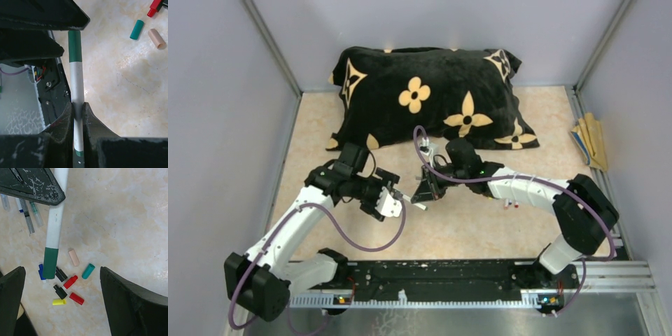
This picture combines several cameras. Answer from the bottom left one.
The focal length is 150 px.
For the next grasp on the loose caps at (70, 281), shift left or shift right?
right
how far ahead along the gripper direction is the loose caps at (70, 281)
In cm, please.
6.6 centimetres
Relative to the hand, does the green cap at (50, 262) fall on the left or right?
left
